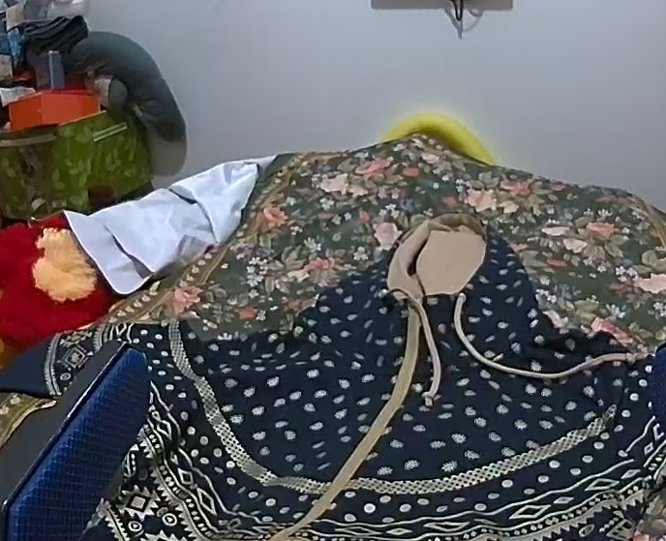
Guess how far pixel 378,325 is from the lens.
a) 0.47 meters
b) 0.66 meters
b

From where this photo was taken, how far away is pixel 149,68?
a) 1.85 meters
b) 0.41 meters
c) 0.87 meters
a

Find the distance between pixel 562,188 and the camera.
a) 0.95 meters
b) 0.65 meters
a

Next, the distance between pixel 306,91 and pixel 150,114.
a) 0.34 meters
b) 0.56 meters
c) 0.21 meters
b

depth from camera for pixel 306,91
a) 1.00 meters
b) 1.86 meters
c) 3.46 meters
b

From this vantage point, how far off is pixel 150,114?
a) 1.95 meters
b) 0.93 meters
a

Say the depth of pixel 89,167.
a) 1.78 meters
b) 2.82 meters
a

